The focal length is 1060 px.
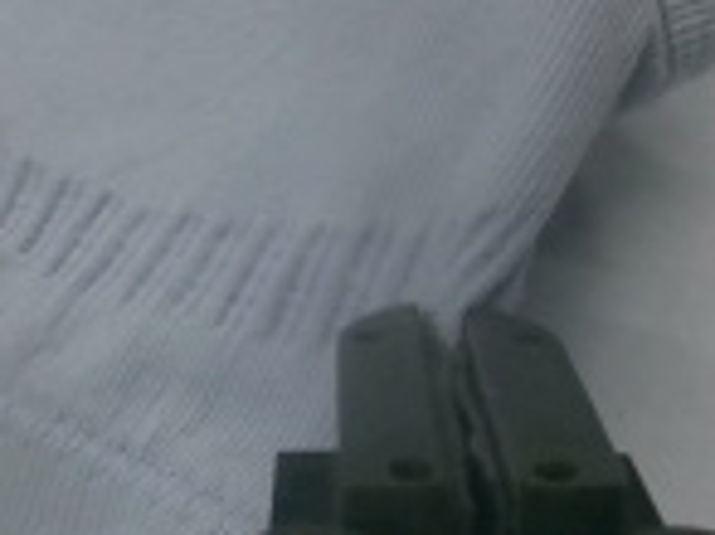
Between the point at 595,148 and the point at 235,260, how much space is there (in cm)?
5.9

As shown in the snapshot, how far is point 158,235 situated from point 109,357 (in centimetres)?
1.7

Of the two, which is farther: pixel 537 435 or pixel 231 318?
pixel 231 318

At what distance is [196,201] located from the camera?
134 millimetres

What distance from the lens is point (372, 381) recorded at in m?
0.091

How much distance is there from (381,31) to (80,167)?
0.044 m

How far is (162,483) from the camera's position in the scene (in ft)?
0.382

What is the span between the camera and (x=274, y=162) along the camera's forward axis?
5.30 inches

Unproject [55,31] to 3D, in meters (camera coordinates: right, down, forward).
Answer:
(-0.045, -0.035, 0.158)

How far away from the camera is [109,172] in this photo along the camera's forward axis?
5.54 inches

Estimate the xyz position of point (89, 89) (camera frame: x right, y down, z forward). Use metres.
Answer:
(-0.038, -0.025, 0.150)

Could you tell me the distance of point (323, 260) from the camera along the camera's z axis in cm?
12.5

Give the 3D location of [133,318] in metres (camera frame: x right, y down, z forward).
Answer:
(-0.027, 0.006, 0.128)

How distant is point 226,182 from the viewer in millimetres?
135

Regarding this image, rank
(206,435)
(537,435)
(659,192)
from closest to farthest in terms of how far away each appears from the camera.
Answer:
(537,435) → (206,435) → (659,192)

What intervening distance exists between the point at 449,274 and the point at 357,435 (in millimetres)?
41

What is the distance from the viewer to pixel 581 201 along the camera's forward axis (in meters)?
0.152

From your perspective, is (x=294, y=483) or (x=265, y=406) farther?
(x=265, y=406)

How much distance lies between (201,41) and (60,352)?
50 millimetres

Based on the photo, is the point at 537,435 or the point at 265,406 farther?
the point at 265,406

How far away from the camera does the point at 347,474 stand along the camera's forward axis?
0.078 metres

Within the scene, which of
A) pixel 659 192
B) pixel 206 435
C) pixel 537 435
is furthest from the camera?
pixel 659 192

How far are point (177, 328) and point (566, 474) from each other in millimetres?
61
